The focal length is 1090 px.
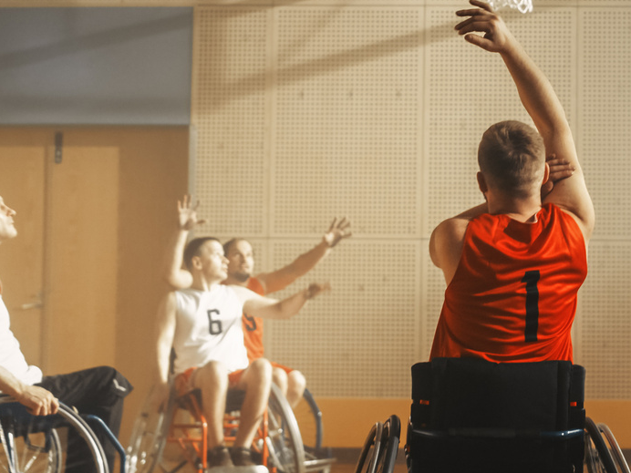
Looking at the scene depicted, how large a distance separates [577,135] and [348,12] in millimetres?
1401

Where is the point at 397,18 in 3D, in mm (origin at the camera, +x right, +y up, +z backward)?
(440, 1175, -5902)

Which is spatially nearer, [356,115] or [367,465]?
[367,465]

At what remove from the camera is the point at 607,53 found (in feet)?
18.6

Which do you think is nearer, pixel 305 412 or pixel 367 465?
pixel 367 465

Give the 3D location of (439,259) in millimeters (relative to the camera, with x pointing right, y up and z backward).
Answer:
(267, -50, -2362)

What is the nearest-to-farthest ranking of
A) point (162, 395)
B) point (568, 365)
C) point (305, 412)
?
1. point (568, 365)
2. point (162, 395)
3. point (305, 412)

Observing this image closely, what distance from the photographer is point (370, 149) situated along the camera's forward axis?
5.90 m

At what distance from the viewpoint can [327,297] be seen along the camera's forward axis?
5.90 meters

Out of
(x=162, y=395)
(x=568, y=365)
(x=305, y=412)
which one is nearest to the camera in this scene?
(x=568, y=365)

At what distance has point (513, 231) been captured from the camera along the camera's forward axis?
7.63 ft

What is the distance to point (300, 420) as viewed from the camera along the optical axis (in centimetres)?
577

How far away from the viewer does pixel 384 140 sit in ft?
19.3

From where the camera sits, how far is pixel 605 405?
5578 mm

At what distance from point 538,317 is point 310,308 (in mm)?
3648

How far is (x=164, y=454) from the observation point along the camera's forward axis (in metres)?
5.71

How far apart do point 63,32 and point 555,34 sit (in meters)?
2.65

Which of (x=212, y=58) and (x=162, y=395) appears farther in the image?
(x=212, y=58)

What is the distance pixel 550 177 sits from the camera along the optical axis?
2418 millimetres

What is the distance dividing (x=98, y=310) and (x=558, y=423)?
4.45 m

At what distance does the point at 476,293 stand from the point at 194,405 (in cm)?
244

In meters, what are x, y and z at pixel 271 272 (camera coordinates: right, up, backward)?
(-0.21, -0.18, -5.84)

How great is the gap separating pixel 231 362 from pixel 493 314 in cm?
239
